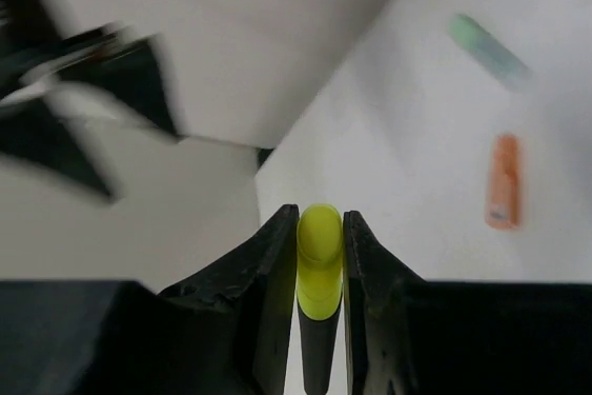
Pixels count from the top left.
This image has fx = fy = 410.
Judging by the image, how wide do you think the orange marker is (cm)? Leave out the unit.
2.5
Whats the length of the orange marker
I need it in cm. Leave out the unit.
8.6
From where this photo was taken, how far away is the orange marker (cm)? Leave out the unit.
36.0
